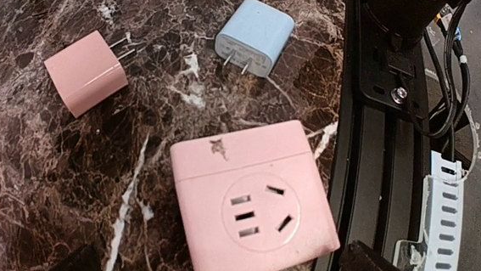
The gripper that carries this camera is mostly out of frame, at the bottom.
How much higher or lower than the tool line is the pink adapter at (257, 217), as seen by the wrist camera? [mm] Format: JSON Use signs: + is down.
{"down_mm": -8}
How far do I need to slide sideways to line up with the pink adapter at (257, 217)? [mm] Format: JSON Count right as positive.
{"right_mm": 13}
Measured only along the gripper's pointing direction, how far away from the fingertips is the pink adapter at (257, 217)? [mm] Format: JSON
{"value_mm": 17}
